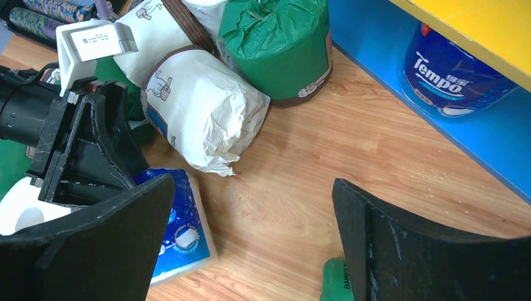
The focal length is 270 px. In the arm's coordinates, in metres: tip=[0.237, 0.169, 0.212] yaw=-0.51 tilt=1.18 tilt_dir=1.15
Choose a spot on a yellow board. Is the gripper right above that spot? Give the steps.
Yellow board: at (485, 25)
Spot straight below the gripper: (296, 208)
Gap right in the picture ~ 0.164 m
Gap up in the picture ~ 0.118 m
Picture right, in the arm's axes = (cos(yaw), sin(yaw)) = (cos(-0.51), sin(-0.51)) = (0.873, -0.488)
Picture up, in the arm's axes = (-sin(yaw), cos(yaw)) = (0.488, 0.873)
Move = gap right * picture right + gap up * picture up = 0.164 * (0.873, -0.488) + 0.118 * (0.488, 0.873) = (0.201, 0.023) m
New position = tip + move = (0.237, 0.169) + (0.201, 0.023) = (0.438, 0.192) m
Length of the move = sqrt(0.201**2 + 0.023**2) = 0.202 m
Lined up (within 0.02 m)? 0.202 >= 0.02, so no
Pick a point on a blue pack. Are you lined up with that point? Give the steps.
Blue pack: at (458, 86)
Spot straight below the gripper: (296, 208)
Gap right in the picture ~ 0.164 m
Gap up in the picture ~ 0.098 m
Picture right, in the arm's axes = (cos(yaw), sin(yaw)) = (cos(-0.51), sin(-0.51)) = (0.873, -0.488)
Picture up, in the arm's axes = (-sin(yaw), cos(yaw)) = (0.488, 0.873)
Move = gap right * picture right + gap up * picture up = 0.164 * (0.873, -0.488) + 0.098 * (0.488, 0.873) = (0.191, 0.006) m
New position = tip + move = (0.237, 0.169) + (0.191, 0.006) = (0.428, 0.175) m
Length of the move = sqrt(0.191**2 + 0.006**2) = 0.191 m
Lined up (within 0.02 m)? 0.191 >= 0.02, so no
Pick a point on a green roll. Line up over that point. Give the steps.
Green roll: at (273, 31)
Spot straight below the gripper: (296, 208)
Gap right in the picture ~ 0.001 m
Gap up in the picture ~ 0.162 m
Picture right, in the arm's axes = (cos(yaw), sin(yaw)) = (cos(-0.51), sin(-0.51)) = (0.873, -0.488)
Picture up, in the arm's axes = (-sin(yaw), cos(yaw)) = (0.488, 0.873)
Move = gap right * picture right + gap up * picture up = 0.001 * (0.873, -0.488) + 0.162 * (0.488, 0.873) = (0.080, 0.141) m
New position = tip + move = (0.237, 0.169) + (0.080, 0.141) = (0.317, 0.310) m
Length of the move = sqrt(0.080**2 + 0.141**2) = 0.162 m
Lined up before moving (within 0.02 m)? 0.162 >= 0.02, so no
